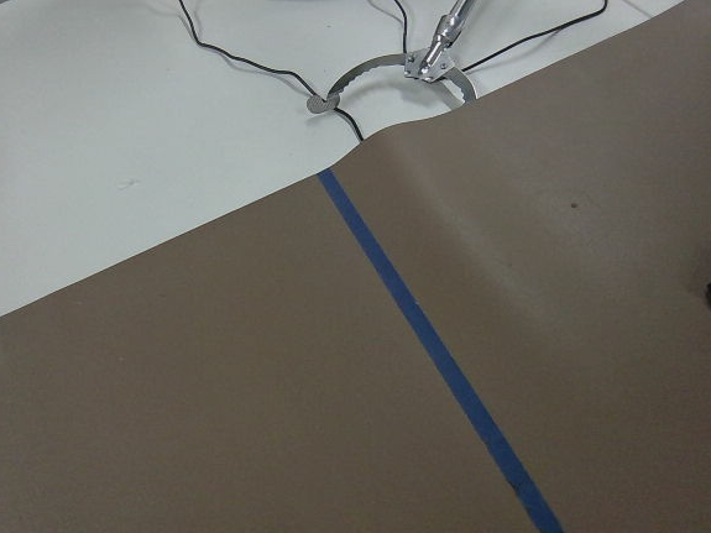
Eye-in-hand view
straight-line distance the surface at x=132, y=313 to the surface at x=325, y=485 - 7 inches
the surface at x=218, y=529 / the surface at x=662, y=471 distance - 8 inches
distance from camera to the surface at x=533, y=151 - 15 inches
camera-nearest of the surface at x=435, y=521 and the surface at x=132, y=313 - the surface at x=435, y=521
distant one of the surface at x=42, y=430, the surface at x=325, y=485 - the surface at x=42, y=430
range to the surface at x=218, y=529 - 11 inches
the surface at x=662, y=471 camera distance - 10 inches
